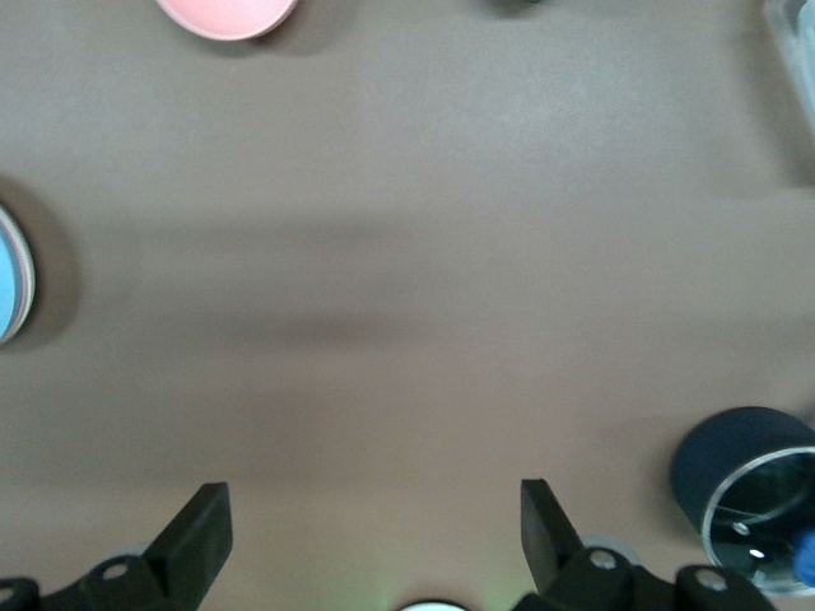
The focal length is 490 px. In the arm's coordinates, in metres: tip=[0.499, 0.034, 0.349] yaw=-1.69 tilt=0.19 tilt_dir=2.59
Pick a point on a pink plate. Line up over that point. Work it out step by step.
Pink plate: pixel (219, 19)
Going straight down, the gripper lands at: (423, 268)
Gap right in the picture: about -0.173 m
Gap up in the picture: about 0.225 m
Picture right, in the arm's axes = (cos(yaw), sin(yaw)) = (cos(-1.69), sin(-1.69)) = (-0.119, -0.993)
Picture up, in the arm's axes = (-sin(yaw), cos(yaw)) = (0.993, -0.119)
Move = gap right * picture right + gap up * picture up = -0.173 * (-0.119, -0.993) + 0.225 * (0.993, -0.119) = (0.244, 0.145) m
New position = tip + move = (0.499, 0.034) + (0.244, 0.145) = (0.743, 0.179) m
Distance to move = sqrt(0.244^2 + 0.145^2) = 0.284 m
Lined up before moving (within 0.02 m)? 0.284 >= 0.02, so no
